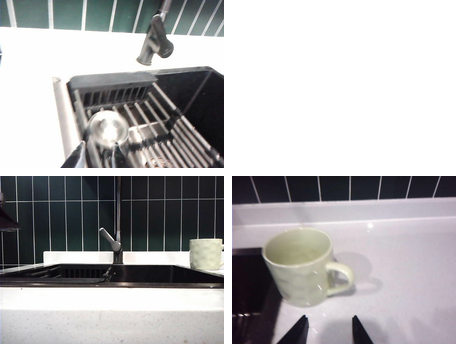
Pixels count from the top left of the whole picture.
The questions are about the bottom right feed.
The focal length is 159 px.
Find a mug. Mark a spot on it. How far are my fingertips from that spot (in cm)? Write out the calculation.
Where the fingertips would meet: at (331, 321), depth ≈ 9.6 cm
Mug: at (300, 267), depth ≈ 18.0 cm
Forward = object depth - fingertip depth = 18.0 - 9.6 = 8.4 cm
Right of the fingertips ≈ -4.3 cm
Down from the fingertips ≈ -2.9 cm
Total distance = √(forward² + right² + down²) = √(8.4² + (-4.3)² + (-2.9)²) = 9.9 cm
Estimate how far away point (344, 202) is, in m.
0.423
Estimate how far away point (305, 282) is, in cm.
19.8
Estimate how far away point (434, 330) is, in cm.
21.4
